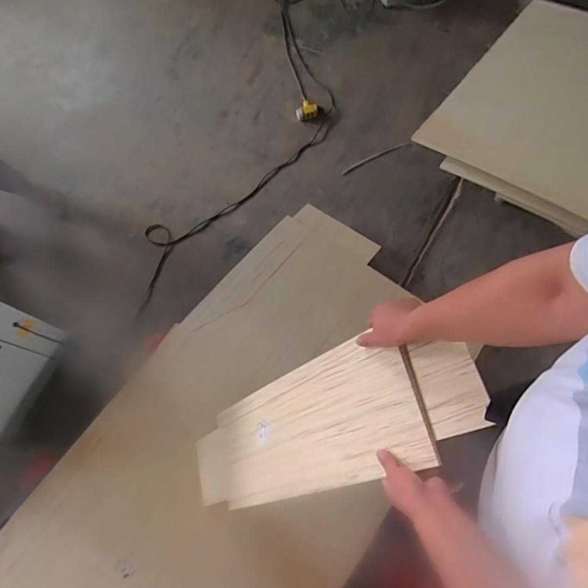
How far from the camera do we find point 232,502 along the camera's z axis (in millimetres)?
1033

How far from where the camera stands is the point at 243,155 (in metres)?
1.88

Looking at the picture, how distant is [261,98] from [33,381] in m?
1.55

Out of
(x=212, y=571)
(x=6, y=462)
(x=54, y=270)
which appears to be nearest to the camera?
(x=212, y=571)

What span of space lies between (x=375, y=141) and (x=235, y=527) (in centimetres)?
164.8

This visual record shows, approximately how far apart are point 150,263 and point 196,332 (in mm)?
480

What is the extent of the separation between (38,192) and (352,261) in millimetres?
1348

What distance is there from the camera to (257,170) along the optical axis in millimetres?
1880

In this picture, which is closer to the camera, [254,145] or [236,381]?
[236,381]

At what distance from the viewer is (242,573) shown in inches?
44.84

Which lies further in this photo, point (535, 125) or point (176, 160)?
point (176, 160)

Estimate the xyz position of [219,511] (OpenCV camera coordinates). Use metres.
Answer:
(-0.216, 0.634, 1.165)

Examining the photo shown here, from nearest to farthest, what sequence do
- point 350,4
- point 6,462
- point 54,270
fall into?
point 6,462
point 54,270
point 350,4

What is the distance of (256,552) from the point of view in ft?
3.74

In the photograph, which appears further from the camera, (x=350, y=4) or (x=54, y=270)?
(x=350, y=4)

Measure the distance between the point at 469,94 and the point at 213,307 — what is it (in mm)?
1148

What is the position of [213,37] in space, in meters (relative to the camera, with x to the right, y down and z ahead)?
(-0.360, -1.149, 1.796)

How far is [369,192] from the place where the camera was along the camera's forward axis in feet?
5.96

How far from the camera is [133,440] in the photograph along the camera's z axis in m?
1.28

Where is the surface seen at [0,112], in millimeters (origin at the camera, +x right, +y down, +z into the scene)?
(-1615, -997, 2202)

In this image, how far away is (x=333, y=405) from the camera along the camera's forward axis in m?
0.80

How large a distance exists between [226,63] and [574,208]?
1.60m

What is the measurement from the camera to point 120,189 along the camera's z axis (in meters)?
1.81
